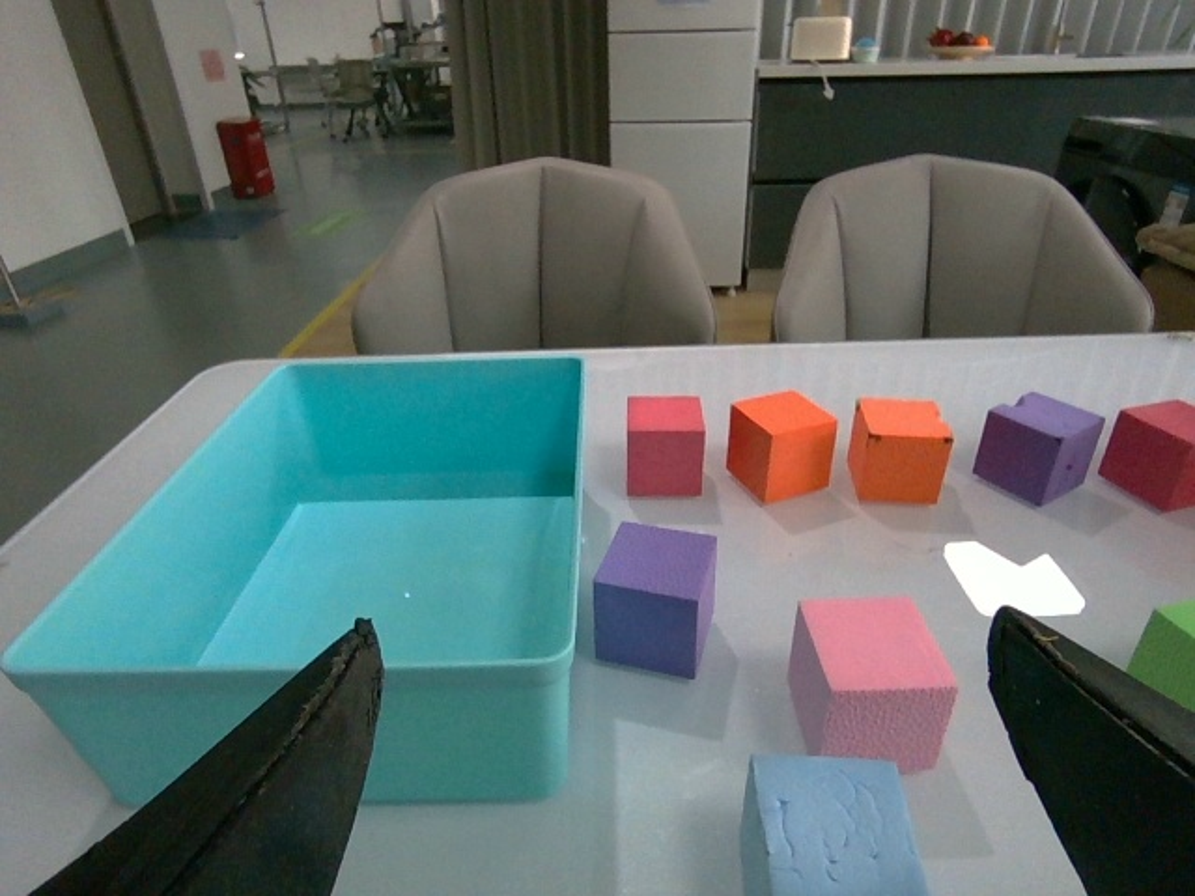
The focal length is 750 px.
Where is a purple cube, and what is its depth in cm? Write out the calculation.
Location: (654, 583)
Edges: (642, 666), (664, 528)
Apparent size = √((664 − 642)² + (666 − 528)²) = 140 px
Real size ≈ 8.0 cm
Depth = focal length × real size / apparent size = 750 × 8.0 / 140 = 42.9 cm
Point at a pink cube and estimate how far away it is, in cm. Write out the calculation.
Location: (665, 424)
Edges: (666, 396), (666, 495)
Apparent size = 495 − 396 = 99 px
Real size ≈ 7.8 cm
Depth = focal length × real size / apparent size = 750 × 7.8 / 99 = 59.1 cm
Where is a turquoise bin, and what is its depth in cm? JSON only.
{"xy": [396, 493], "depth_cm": 59.7}
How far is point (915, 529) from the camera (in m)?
0.546
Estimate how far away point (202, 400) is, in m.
0.775
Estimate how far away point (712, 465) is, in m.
0.631
